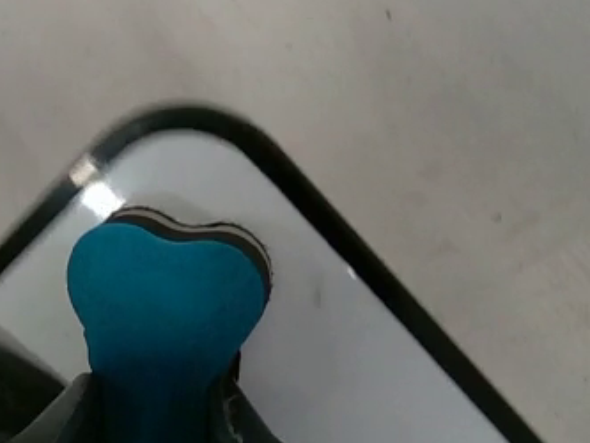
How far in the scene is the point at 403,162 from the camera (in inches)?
11.79

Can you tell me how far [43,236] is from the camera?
146 mm

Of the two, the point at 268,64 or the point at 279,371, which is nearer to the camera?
the point at 279,371

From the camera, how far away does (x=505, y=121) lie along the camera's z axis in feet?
0.953

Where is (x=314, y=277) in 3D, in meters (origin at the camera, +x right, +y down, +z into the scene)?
(0.004, 0.012, 0.148)

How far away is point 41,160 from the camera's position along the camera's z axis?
351mm

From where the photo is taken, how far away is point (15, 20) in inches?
14.31

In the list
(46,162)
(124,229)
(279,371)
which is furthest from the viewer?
(46,162)

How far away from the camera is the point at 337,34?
12.32 inches

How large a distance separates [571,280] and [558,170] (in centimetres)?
4.2

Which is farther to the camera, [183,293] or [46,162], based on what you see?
[46,162]

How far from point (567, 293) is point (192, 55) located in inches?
7.51

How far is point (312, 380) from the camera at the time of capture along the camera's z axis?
6.03 inches

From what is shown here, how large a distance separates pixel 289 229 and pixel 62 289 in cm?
5.2

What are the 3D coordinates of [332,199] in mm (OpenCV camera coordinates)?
(15, -9, 306)

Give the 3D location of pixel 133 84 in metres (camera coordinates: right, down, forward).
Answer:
(-0.078, -0.066, 0.339)

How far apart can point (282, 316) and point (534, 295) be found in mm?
160

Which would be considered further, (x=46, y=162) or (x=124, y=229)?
(x=46, y=162)

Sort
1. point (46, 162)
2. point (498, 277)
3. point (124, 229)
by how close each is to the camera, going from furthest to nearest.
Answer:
point (46, 162)
point (498, 277)
point (124, 229)

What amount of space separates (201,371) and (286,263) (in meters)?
0.031

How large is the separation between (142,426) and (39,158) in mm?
251

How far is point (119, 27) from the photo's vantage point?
1.129 feet

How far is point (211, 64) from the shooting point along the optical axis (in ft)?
1.076
